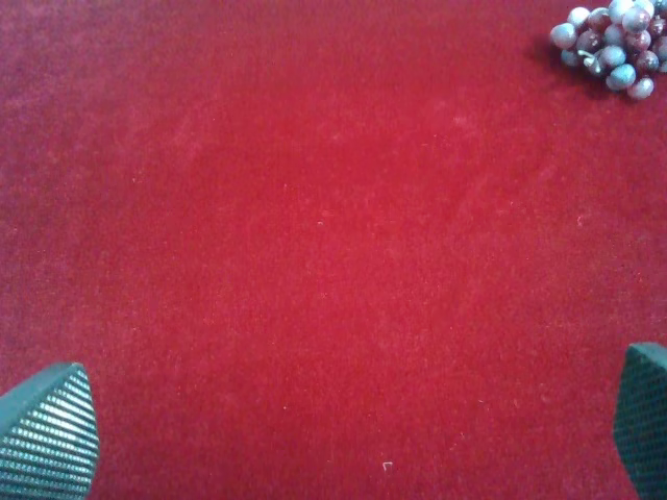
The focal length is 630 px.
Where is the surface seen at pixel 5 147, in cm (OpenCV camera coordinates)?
(-24.9, -7.9, 48.3)

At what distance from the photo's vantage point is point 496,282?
0.416 meters

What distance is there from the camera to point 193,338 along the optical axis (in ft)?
1.298

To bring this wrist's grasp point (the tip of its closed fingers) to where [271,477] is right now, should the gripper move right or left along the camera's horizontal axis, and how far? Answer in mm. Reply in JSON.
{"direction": "left", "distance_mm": 39}

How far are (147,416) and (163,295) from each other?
0.262 feet

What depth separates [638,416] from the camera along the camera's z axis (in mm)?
112

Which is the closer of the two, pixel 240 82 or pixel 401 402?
pixel 401 402

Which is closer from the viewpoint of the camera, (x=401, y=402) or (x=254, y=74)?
(x=401, y=402)

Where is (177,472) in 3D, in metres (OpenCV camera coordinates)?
(-0.087, 0.121, 0.351)

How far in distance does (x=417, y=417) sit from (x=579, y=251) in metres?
0.163

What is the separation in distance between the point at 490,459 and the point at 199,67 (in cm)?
37.9

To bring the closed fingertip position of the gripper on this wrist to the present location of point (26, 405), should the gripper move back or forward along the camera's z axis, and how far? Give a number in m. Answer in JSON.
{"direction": "back", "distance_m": 0.022}

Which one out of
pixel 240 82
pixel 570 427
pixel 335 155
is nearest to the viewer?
pixel 570 427

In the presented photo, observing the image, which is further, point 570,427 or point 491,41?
point 491,41

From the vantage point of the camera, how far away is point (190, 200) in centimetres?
45.5

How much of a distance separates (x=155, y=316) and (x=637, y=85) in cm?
39.6

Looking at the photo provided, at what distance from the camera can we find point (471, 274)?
0.420 metres

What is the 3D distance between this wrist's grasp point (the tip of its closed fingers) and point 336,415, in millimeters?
257

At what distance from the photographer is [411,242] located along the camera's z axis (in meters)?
0.434

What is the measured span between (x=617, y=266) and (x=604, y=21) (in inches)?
7.91

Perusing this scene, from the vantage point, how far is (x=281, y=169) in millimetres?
471

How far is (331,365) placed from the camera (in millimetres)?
385

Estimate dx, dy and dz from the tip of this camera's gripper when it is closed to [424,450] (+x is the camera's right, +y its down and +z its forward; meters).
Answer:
(0.045, 0.083, 0.236)

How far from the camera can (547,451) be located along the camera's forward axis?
0.356m

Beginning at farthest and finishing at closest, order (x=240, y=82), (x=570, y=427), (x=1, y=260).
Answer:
(x=240, y=82), (x=1, y=260), (x=570, y=427)

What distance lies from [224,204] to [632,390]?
368 mm

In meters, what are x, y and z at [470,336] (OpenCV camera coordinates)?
(0.083, 0.053, 0.395)
